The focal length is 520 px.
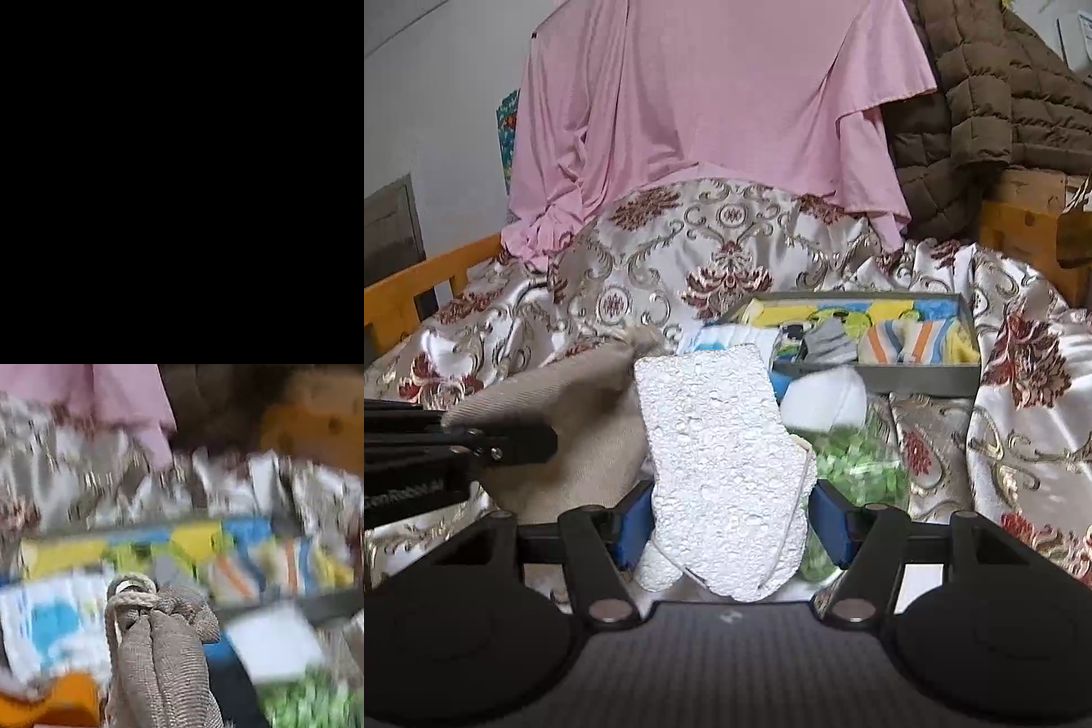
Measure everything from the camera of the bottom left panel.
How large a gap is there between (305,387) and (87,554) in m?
0.505

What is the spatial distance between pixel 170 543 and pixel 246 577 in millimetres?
183

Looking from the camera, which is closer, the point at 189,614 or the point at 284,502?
the point at 189,614

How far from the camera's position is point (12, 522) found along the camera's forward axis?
0.678 m

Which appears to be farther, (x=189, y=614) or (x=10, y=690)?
(x=10, y=690)

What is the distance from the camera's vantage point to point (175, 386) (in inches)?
37.19

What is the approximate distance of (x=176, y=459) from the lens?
933 mm

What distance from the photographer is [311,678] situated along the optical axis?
0.327m

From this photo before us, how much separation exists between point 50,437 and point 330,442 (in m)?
0.441

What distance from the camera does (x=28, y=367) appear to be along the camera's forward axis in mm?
1079

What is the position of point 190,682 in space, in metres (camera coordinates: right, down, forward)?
(0.002, 0.037, 0.137)

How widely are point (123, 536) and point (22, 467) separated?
0.593 feet

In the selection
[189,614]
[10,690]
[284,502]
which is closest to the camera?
[189,614]

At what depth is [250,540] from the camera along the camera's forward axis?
0.699 m

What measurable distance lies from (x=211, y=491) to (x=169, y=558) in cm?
16.9

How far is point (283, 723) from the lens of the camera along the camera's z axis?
0.306 meters

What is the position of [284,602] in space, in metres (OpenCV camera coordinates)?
(0.097, 0.052, 0.486)

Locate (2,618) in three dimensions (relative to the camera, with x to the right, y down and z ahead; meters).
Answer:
(-0.153, 0.059, 0.420)

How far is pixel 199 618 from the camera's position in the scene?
155 mm

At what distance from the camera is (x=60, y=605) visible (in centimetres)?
43.4

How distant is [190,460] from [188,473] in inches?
2.17

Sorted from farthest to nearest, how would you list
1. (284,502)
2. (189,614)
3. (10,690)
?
(284,502)
(10,690)
(189,614)

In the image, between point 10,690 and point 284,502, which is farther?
point 284,502
